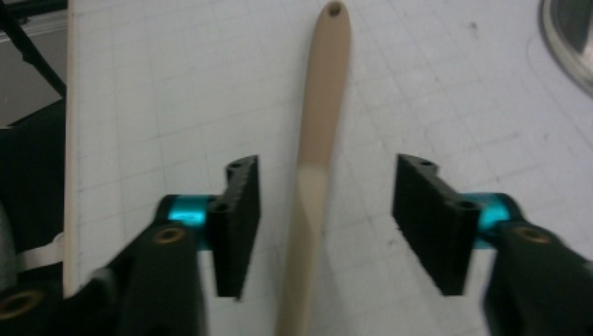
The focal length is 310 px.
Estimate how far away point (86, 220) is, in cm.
15.6
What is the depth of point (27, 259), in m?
0.20
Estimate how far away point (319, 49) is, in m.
0.18
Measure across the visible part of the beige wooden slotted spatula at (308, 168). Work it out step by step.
True size ≈ 1.5 cm
Opposite edges: (297, 167), (327, 171)
Size in the image = √((327 − 297)² + (171 − 167)²) = 30 px
